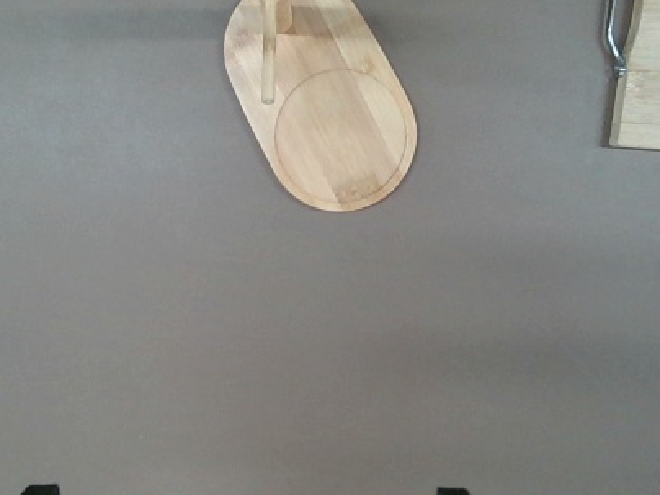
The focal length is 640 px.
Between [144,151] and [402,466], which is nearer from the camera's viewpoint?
[144,151]

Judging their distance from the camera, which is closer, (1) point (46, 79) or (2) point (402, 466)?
(1) point (46, 79)

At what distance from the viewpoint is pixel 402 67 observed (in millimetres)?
592

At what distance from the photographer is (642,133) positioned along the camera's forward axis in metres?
0.592

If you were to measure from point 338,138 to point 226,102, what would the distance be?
10.9 centimetres

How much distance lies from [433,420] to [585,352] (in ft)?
0.531

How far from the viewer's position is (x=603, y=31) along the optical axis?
1.955ft

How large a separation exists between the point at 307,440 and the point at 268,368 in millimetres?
84

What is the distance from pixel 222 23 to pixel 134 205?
185mm

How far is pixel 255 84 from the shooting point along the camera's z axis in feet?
1.895

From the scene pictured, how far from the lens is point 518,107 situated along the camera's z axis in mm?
600

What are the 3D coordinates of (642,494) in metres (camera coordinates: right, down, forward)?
(0.317, 0.251, 0.647)

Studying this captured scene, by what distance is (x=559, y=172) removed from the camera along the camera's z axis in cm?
60.8

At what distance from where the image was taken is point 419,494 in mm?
636

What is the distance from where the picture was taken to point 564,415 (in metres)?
0.634

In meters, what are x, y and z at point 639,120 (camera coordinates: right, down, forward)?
(0.276, -0.113, 0.590)

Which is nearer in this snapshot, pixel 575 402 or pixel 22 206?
pixel 22 206

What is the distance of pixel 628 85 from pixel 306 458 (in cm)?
45.9

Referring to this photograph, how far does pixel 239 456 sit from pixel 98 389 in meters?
0.156

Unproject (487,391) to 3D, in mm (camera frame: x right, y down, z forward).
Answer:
(155, 142, 628)

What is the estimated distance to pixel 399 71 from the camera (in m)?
0.592
